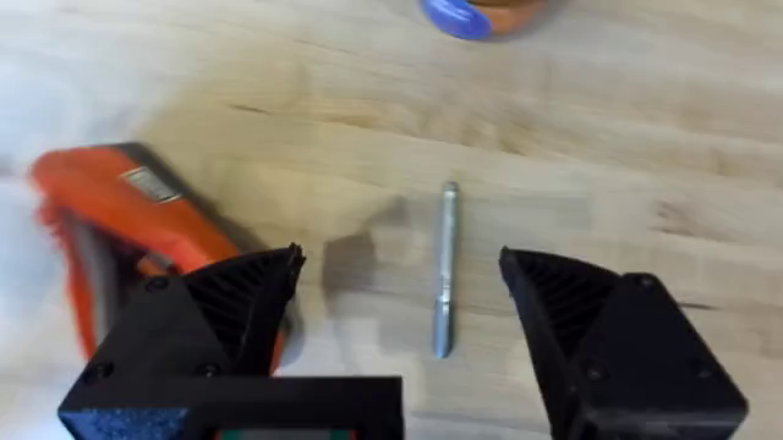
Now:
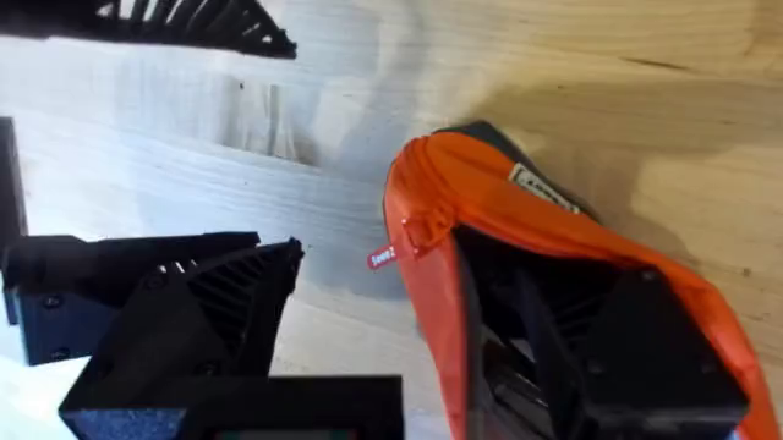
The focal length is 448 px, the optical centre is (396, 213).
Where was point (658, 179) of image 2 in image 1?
[253, 179]
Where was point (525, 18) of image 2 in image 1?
[167, 81]
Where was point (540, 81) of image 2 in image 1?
[178, 119]
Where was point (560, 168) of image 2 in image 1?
[195, 174]
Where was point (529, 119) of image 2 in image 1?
[173, 143]
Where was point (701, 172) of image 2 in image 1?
[275, 174]
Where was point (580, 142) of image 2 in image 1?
[206, 157]
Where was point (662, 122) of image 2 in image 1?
[251, 145]
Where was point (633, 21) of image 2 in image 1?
[230, 86]
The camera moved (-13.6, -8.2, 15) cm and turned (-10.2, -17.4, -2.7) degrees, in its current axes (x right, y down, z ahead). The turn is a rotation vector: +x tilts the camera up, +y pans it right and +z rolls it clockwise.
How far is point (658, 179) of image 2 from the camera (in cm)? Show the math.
In image 1: (253, 179)
Lens distortion: small
Corrected for the turn = (253, 179) rotated by (10.2, 17.4, 2.7) degrees = (395, 96)
Shift in x = 395 − 658 = -263 px
Pixels from centre = 395 − 396 = -1 px
Depth = (focal length × move right − pixels from centre × move ahead) ÷ shift = (448 × (-13.6) − (-1) × 15) ÷ (-263) = (-6092.8 − (-15)) ÷ (-263) = -6077.8 ÷ (-263) = 23.1 cm
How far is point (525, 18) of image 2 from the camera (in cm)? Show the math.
In image 1: (167, 81)
Lens distortion: small
Corrected for the turn = (167, 81) rotated by (10.2, 17.4, 2.7) degrees = (318, -1)
Shift in x = 318 − 525 = -207 px
Pixels from centre = 318 − 396 = -78 px
Depth = (focal length × move right − pixels from centre × move ahead) ÷ shift = (448 × (-13.6) − (-78) × 15) ÷ (-207) = (-6092.8 − (-1170)) ÷ (-207) = -4922.8 ÷ (-207) = 23.8 cm
